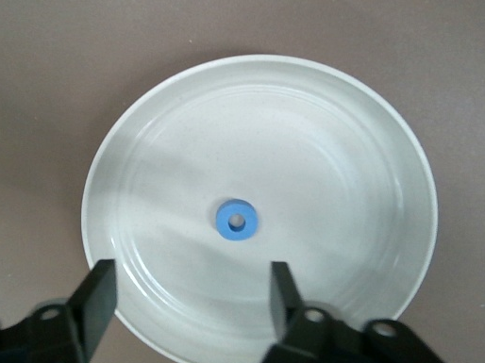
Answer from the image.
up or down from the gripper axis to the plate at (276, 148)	up
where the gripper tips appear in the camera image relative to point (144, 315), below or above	above
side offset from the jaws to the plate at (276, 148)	4.5 centimetres right
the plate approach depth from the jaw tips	5.4 centimetres
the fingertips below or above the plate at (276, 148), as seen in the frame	below
